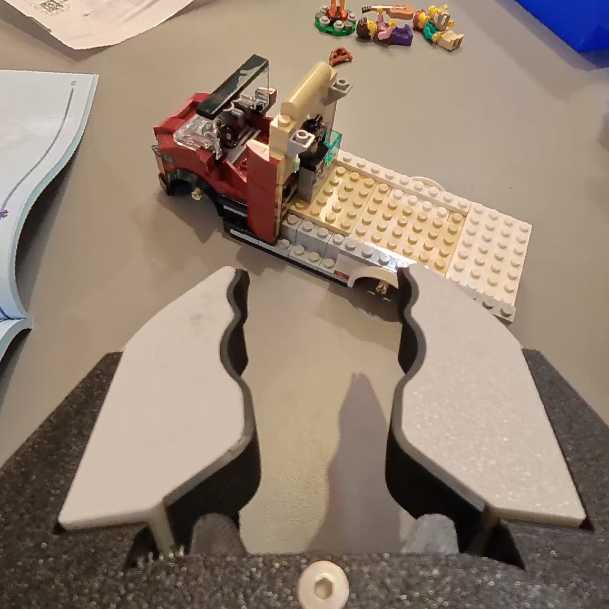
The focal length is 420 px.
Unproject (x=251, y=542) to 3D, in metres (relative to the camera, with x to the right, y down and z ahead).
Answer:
(-0.018, 0.083, 0.151)

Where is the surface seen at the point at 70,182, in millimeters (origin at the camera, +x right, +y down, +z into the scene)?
(-121, -64, 228)

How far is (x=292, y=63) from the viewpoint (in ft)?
0.986

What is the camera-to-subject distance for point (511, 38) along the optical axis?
0.348 m

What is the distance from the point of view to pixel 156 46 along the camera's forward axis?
0.972 ft

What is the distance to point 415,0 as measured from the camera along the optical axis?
0.366 m

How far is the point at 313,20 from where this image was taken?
1.092 ft

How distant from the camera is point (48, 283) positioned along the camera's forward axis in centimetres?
19.7

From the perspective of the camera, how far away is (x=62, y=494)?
66 mm

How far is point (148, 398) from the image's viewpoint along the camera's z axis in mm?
82

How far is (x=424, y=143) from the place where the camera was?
0.882ft
